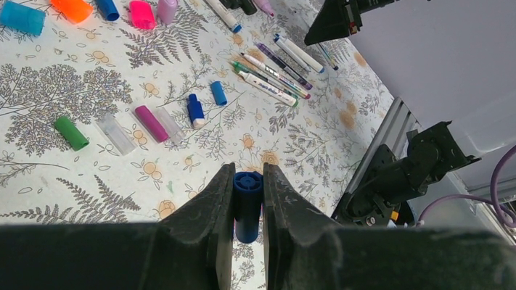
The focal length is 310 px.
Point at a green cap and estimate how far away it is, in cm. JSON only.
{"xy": [64, 125], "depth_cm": 26.7}
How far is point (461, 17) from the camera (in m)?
0.616
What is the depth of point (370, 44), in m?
0.725
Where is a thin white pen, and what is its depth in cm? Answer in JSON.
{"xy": [288, 85], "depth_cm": 49.1}
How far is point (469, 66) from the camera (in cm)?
64.9
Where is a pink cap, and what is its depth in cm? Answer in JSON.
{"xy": [143, 18], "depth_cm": 36.6}
